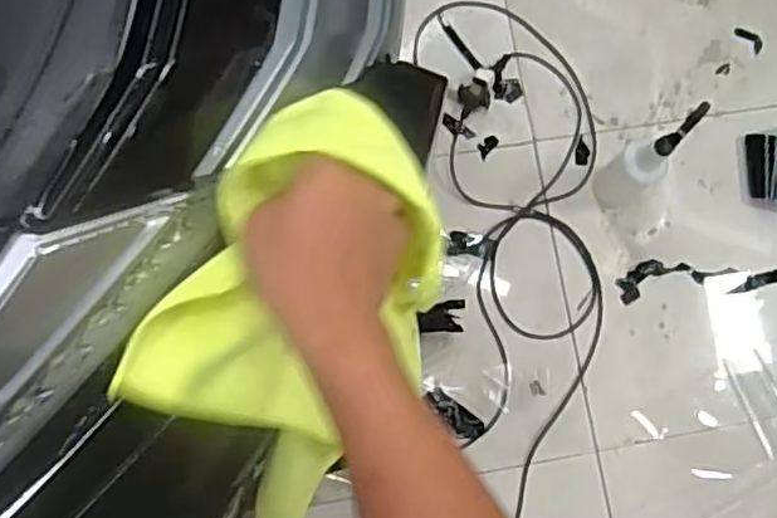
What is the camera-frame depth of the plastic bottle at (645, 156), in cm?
134.5
